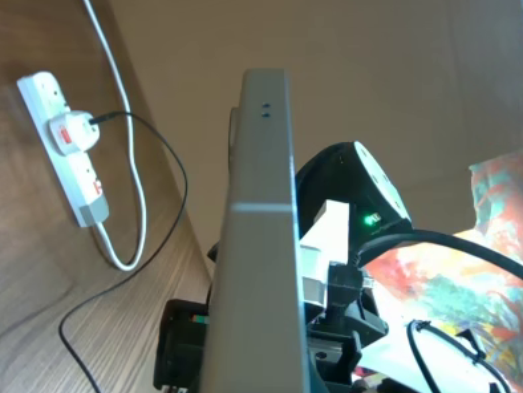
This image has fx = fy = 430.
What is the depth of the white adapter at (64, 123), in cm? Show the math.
Real size ≈ 20.2 cm
Opposite edges: (41, 72), (106, 217)
Size in the image = √((106 − 41)² + (217 − 72)²) = 159 px
Depth = focal length × real size / size in the image = 430 × 20.2 / 159 = 54.6 cm
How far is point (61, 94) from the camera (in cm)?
56.5
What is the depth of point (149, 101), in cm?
91.7
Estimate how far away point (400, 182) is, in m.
0.948
